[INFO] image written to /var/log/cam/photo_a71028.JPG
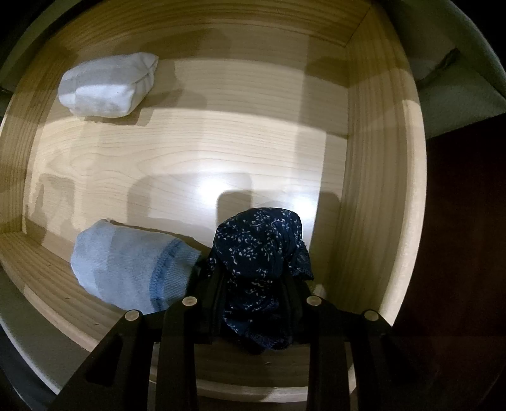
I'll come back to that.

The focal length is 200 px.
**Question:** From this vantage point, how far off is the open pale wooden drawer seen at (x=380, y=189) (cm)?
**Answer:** 9.6 centimetres

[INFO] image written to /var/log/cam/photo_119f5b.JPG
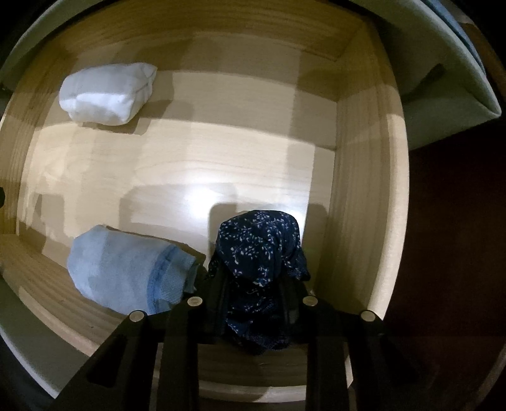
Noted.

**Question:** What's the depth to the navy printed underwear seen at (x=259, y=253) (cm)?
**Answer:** 9.5 centimetres

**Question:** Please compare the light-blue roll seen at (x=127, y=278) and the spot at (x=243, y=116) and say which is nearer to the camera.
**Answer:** The light-blue roll seen at (x=127, y=278)

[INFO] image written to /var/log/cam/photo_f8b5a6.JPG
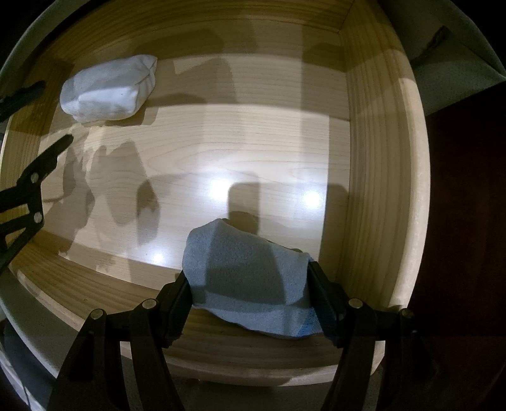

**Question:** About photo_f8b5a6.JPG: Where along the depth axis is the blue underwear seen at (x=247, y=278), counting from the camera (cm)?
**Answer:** 9.5 centimetres

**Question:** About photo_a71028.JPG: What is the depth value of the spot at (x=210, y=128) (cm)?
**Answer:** 12.7 centimetres

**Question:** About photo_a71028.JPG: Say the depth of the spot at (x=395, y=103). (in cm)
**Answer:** 7.8 centimetres

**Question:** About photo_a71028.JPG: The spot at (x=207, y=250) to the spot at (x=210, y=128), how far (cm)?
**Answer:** 8.5 centimetres

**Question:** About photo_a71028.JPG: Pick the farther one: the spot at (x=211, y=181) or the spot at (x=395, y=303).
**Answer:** The spot at (x=211, y=181)

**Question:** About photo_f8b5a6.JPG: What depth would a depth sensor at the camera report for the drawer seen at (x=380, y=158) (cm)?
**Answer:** 11.0 centimetres

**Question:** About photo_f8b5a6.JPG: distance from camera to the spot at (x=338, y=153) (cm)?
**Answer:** 14.0 centimetres

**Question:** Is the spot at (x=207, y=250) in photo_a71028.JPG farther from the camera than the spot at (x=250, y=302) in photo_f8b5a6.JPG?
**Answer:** Yes

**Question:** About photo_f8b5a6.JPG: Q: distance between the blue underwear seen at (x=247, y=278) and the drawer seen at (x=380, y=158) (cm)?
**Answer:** 11.7 centimetres

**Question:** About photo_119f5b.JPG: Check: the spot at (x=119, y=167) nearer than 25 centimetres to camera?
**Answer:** Yes

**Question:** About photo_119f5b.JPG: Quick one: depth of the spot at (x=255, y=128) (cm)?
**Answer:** 13.7 centimetres

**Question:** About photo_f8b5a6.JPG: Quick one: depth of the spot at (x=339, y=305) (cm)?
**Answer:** 7.4 centimetres

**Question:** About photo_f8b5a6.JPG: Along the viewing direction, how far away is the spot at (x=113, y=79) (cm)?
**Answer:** 9.4 centimetres

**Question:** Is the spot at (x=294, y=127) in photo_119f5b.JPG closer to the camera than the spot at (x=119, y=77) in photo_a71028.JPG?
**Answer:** No

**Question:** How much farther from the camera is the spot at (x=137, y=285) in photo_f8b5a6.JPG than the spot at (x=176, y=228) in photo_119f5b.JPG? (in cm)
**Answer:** 2.0 centimetres

